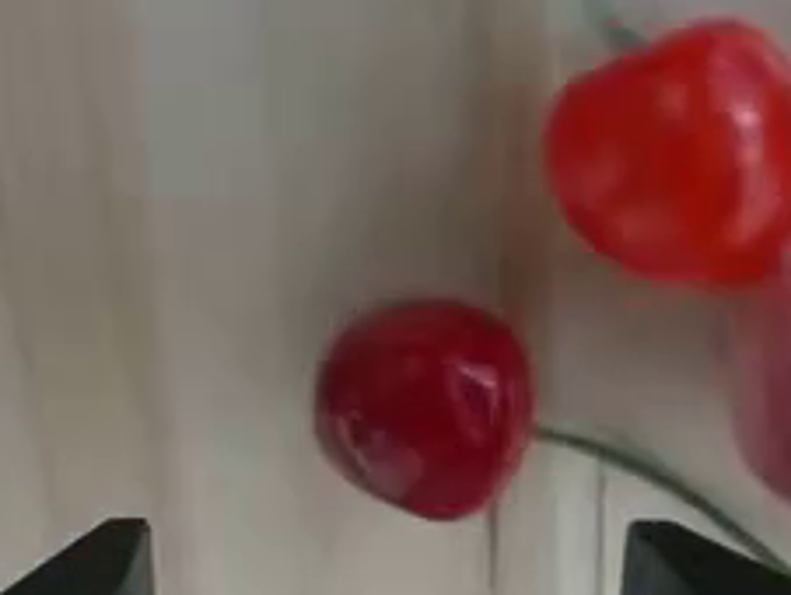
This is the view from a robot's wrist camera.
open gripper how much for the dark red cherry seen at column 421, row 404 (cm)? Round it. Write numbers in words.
two centimetres

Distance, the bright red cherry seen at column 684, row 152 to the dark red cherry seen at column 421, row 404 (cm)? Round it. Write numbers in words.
four centimetres

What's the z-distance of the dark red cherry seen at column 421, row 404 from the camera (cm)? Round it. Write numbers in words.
twelve centimetres

